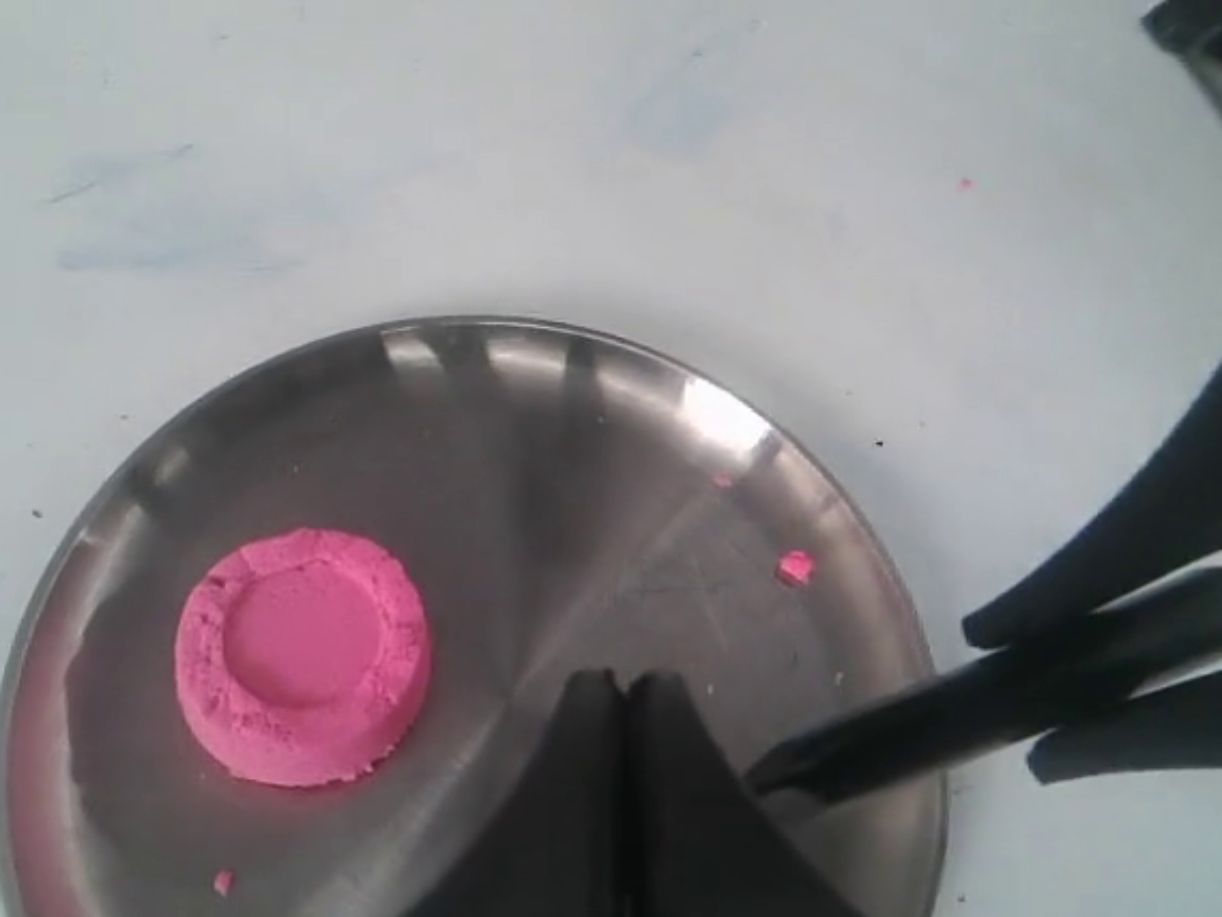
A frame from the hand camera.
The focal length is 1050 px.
required jaw opening for the dough - 65 millimeters.
range to the dough - 281 millimeters.
